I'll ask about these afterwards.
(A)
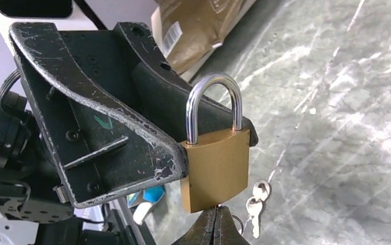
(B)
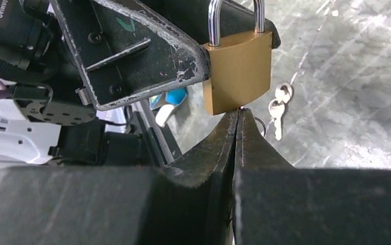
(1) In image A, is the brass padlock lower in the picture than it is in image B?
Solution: Yes.
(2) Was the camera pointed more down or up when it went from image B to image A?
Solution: Up.
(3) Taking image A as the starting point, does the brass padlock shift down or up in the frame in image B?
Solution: Up.
